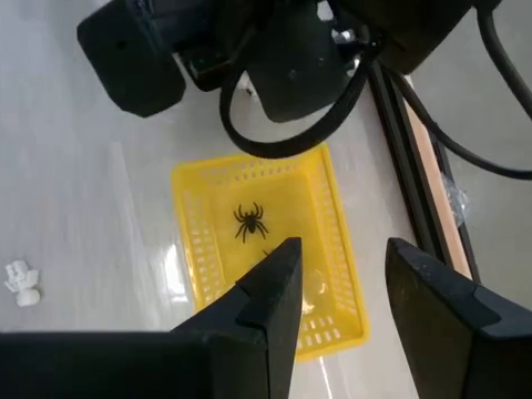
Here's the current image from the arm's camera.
### from the fingertips, is the yellow basket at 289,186 under 9 cm away
Return a boolean.
False

### from the fingertips, is the black spider at 249,220 under 30 cm away
Return a boolean.
True

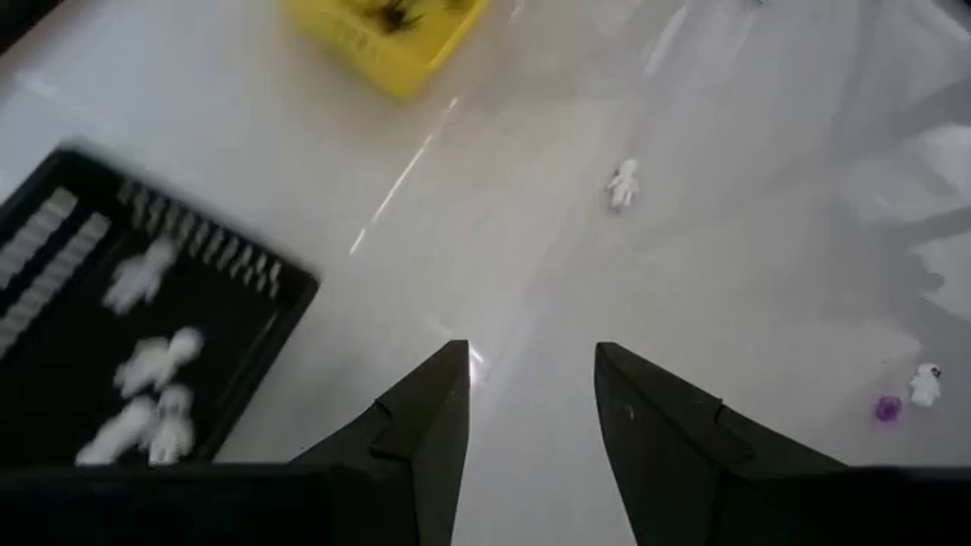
### from the fingertips, is the black basket at 85,217 under 8.8 cm away
Return a boolean.
False

### from the fingertips, is the yellow basket at 399,58 under 40 cm away
Return a boolean.
True

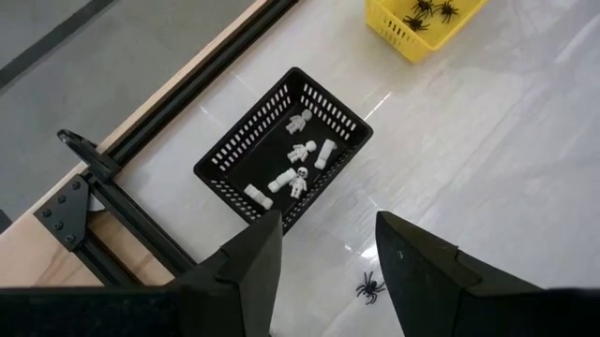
### from the fingertips, is the yellow basket at 413,43 under 40 cm away
Return a boolean.
True

### from the fingertips, is the black basket at 247,159 under 10 cm away
Return a boolean.
False

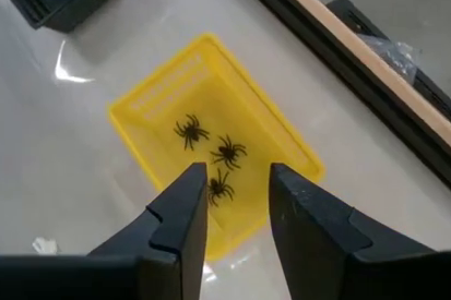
### from the fingertips, is the small black spider at 190,131 under 17 cm away
Return a boolean.
False

